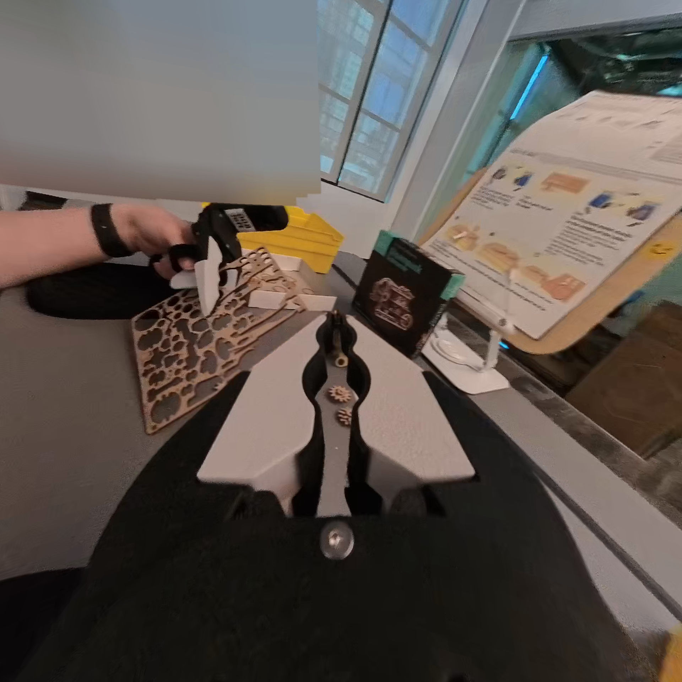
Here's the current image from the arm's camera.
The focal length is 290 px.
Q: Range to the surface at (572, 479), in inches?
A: 16.0 in
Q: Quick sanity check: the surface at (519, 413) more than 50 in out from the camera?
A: no
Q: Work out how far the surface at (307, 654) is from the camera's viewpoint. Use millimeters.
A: 39 mm
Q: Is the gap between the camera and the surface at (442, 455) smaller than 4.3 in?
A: yes
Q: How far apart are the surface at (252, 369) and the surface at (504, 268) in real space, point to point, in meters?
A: 0.481 m
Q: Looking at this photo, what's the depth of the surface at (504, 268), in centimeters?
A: 45.8 cm
